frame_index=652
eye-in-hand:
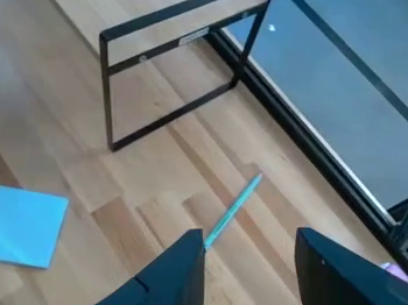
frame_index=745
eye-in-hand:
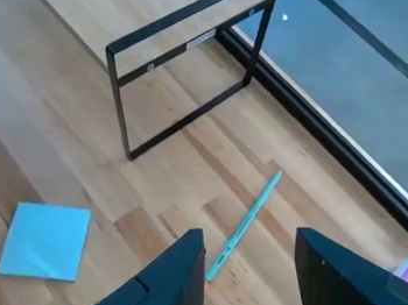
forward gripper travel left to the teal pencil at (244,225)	30 centimetres
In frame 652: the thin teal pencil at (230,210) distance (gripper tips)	35 centimetres
